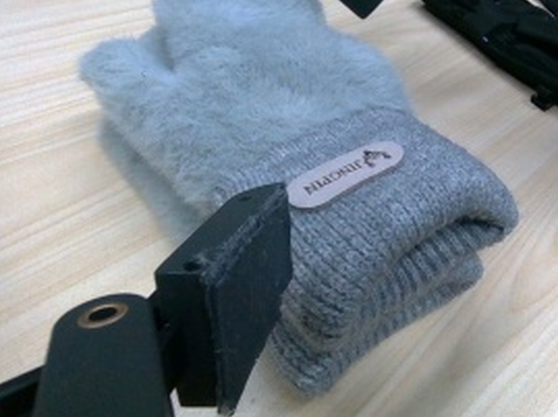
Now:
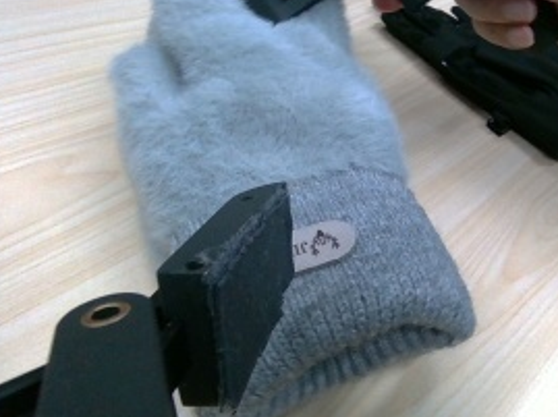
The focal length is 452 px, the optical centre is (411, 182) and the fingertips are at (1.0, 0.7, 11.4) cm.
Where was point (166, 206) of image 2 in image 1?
[202, 164]
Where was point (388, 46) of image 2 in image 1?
[427, 24]
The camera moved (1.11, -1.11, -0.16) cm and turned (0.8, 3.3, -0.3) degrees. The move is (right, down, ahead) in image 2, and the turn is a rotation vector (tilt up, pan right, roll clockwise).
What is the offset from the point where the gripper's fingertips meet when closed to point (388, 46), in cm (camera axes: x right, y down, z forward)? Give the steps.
In image 1: (427, 24)
Lens distortion: small
With the camera's turn undone = (427, 24) rotated by (-0.8, -3.3, 0.3) degrees = (402, 31)
Shift in y = 31 - 46 = -15 px
Pixels from centre = 31 - 182 = -151 px
Depth = (focal length · move down - pixels from centre · move ahead) / shift = (452 · (-1.11) - (-151) · (-0.16)) / (-15) = (-501.72 - 24.16) / (-15) = -525.88 / (-15) = 35.1 cm
Right of the camera = (x - centre x) · depth / focal length = (388 - 411) · 35.1 / 452 = -1.8 cm
Down from the camera = (y - centre y) · depth / focal length = (46 - 182) · 35.1 / 452 = -10.6 cm
Offset = (right, down, depth) - fingertips = (-1.8, -10.6, 35.1) - (1.0, 0.7, 11.4) = (-2.8, -11.3, 23.7) cm
Between the fingers? no
